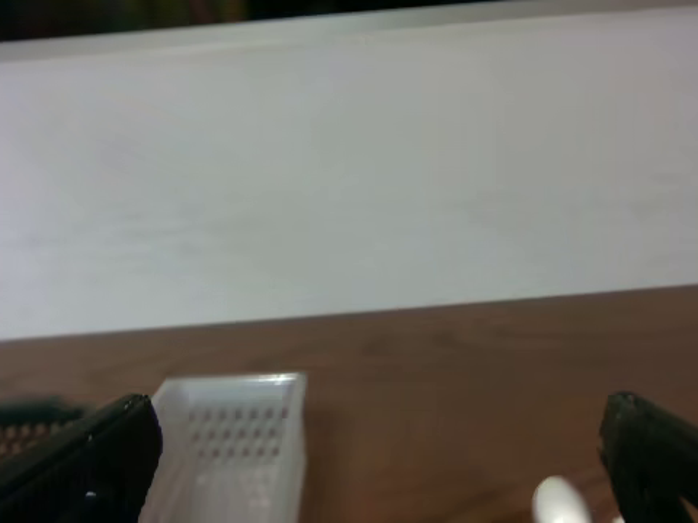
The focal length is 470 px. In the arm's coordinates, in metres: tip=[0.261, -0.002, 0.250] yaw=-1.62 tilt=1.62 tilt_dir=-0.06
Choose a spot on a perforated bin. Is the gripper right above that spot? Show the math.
Perforated bin: at (231, 464)
Spot straight below the gripper: below the image
Gap right in the image ≈ -0.149 m
Gap up in the image ≈ 0.242 m
Image right, in the arm's axes = (cos(yaw), sin(yaw)) = (cos(-1.62), sin(-1.62)) = (-0.049, -0.999)
Image up, in the arm's axes = (-sin(yaw), cos(yaw)) = (0.999, -0.049)
Move = gap right · image right + gap up · image up = -0.149 · (-0.049, -0.999) + 0.242 · (0.999, -0.049) = (0.249, 0.137) m
Goal = tip + move = (0.261, -0.002) + (0.249, 0.137) = (0.510, 0.135) m
Length of the move = √(0.249² + 0.137²) = 0.284 m
Lined up (within 0.02 m)? 0.284 ≥ 0.02, so no
